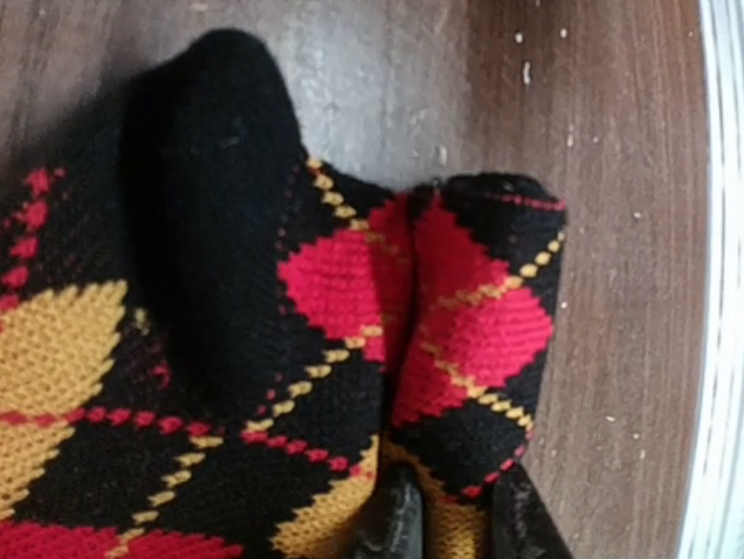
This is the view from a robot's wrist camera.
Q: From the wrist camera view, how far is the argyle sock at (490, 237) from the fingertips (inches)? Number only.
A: 1.9
